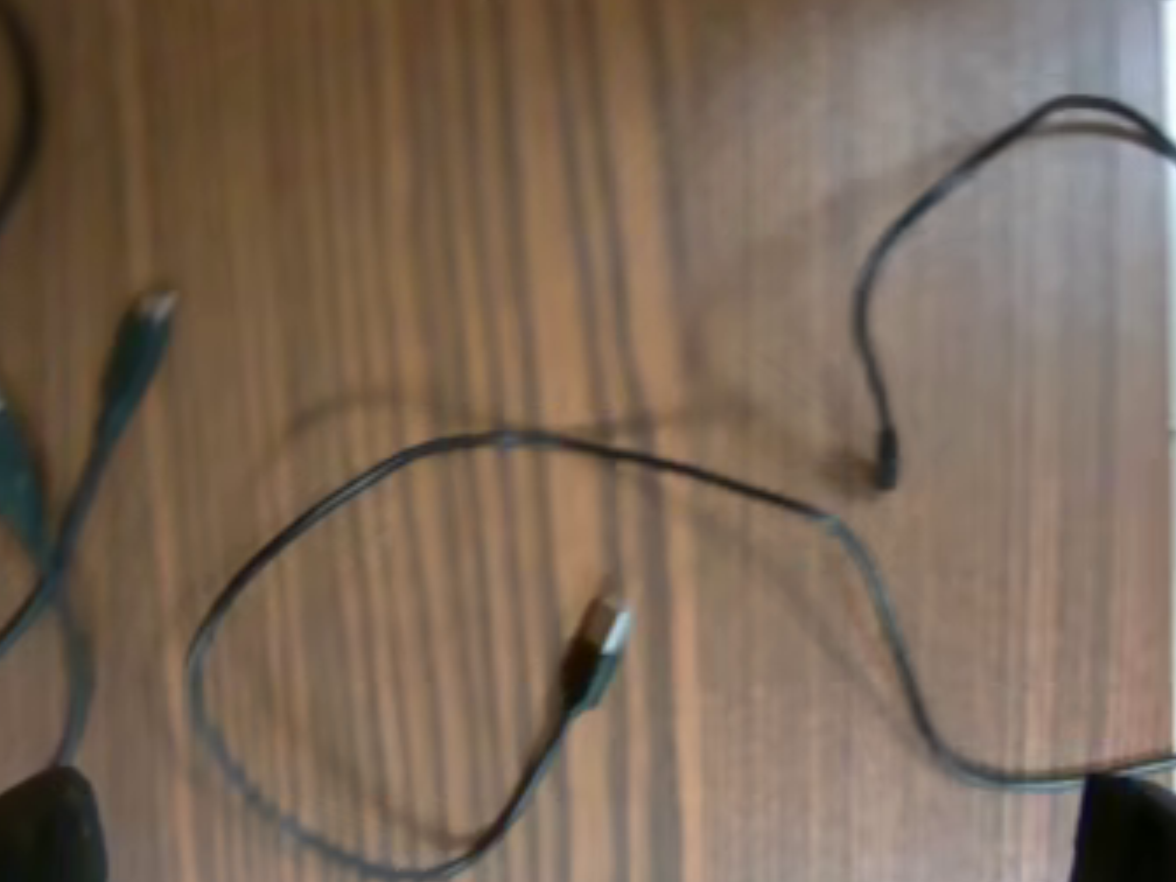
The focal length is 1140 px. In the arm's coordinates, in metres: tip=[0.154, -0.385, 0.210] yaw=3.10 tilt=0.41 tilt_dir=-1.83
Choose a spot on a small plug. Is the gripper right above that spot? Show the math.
Small plug: pixel (596, 645)
Where the gripper would land: (533, 519)
Offset right in the image ~ 0.017 m
Offset up in the image ~ -0.034 m
Image right, in the arm's axes = (cos(yaw), sin(yaw)) = (cos(3.10), sin(3.10)) = (-0.999, 0.042)
Image up, in the arm's axes = (-sin(yaw), cos(yaw)) = (-0.042, -0.999)
Move = offset right * image right + offset up * image up = 0.017 * (-0.999, 0.042) + (-0.034) * (-0.042, -0.999) = (-0.016, 0.035) m
New position = tip + move = (0.154, -0.385) + (-0.016, 0.035) = (0.138, -0.350) m
Distance to move = sqrt((-0.016)**2 + 0.035**2) = 0.038 m
Lined up (within 0.02 m)? 0.038 >= 0.02, so no
